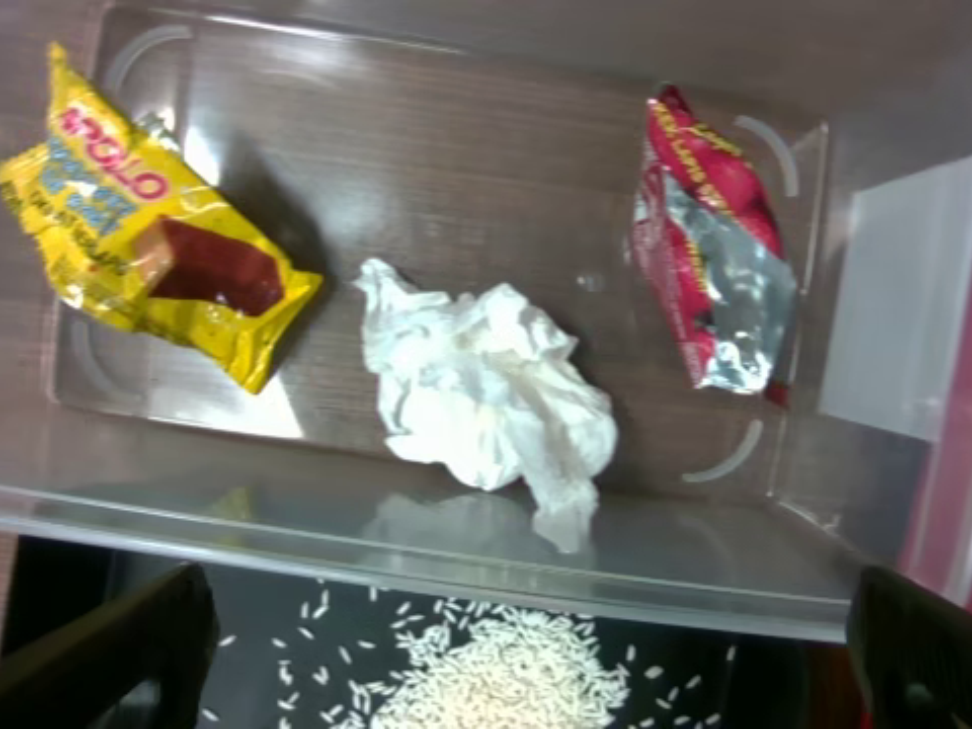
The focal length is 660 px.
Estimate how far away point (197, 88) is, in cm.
25.6
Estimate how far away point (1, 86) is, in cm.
25.5
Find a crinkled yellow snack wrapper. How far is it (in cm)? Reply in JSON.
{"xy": [156, 260], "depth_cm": 21.1}
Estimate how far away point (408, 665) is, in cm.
26.1
